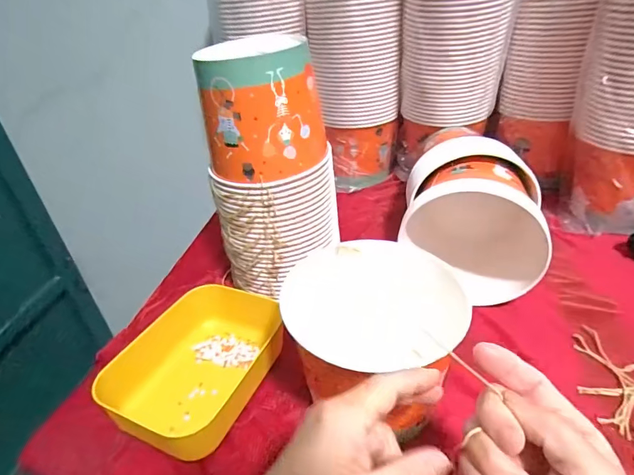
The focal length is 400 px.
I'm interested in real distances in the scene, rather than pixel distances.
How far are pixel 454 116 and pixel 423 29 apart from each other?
0.153 meters

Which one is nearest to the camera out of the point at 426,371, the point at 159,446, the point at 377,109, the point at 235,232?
the point at 426,371

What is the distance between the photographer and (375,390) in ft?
0.780

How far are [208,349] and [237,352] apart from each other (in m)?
0.037

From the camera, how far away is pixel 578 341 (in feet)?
1.512

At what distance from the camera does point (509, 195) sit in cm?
46.0

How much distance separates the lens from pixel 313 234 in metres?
0.565

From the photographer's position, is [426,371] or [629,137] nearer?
[426,371]

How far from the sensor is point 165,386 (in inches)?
17.30

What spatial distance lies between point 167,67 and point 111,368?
68.3 cm

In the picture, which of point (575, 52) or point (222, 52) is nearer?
point (222, 52)

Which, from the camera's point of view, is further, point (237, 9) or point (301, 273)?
point (237, 9)

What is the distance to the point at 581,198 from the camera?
654mm

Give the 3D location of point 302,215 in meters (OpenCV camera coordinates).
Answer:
(-0.020, -0.029, 0.528)

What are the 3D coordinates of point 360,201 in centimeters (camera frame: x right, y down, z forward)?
(8.3, -7.1, 78.2)

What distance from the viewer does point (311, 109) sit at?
1.521ft

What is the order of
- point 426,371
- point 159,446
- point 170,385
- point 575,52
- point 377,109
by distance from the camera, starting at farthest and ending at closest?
1. point 377,109
2. point 575,52
3. point 170,385
4. point 159,446
5. point 426,371

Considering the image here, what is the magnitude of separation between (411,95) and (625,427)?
0.556 m

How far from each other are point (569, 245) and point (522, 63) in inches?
11.83

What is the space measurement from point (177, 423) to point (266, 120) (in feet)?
1.082

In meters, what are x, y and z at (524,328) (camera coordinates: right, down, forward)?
(0.247, 0.108, 0.485)

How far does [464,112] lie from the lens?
703 millimetres

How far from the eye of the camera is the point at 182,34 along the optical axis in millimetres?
839
